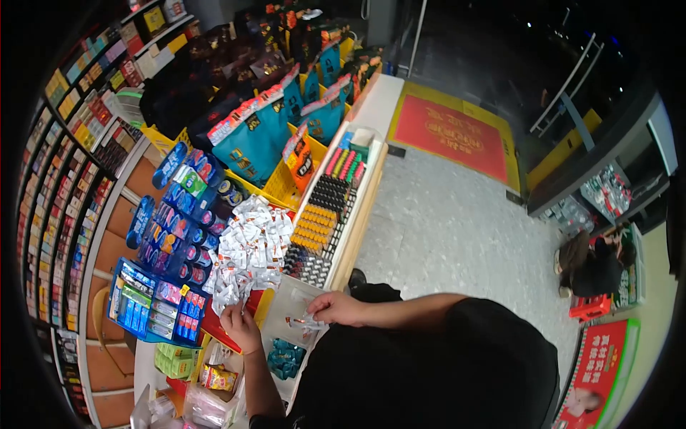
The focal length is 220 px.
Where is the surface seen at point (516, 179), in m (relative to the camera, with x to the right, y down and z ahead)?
(1.610, -0.433, 1.660)

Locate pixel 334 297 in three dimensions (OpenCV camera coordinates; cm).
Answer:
(-3.5, 15.7, 45.4)

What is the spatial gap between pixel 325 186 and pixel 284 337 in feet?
1.677

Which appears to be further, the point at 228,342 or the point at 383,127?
the point at 383,127

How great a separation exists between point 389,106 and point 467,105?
5.887ft

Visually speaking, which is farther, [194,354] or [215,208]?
[215,208]

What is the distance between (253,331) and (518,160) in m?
2.528

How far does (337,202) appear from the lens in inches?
24.10

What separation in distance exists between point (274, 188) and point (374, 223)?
3.351ft

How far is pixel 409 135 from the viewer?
1.879 m

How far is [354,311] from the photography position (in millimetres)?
426

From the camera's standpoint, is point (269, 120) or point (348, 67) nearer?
point (269, 120)

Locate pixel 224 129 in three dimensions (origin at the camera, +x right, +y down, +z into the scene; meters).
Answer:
(-0.313, -0.234, 0.440)

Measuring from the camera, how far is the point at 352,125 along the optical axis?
0.789 metres

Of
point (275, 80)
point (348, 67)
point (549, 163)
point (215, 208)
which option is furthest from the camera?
point (549, 163)

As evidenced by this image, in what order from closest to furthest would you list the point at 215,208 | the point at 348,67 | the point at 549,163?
1. the point at 215,208
2. the point at 348,67
3. the point at 549,163

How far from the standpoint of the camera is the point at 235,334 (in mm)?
405

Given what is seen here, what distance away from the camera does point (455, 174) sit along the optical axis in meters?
1.723

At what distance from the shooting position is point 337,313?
0.438m

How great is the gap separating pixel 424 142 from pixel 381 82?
999 millimetres

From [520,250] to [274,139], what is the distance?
6.417ft

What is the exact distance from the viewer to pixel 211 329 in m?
0.467

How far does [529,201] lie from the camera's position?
153.5 centimetres
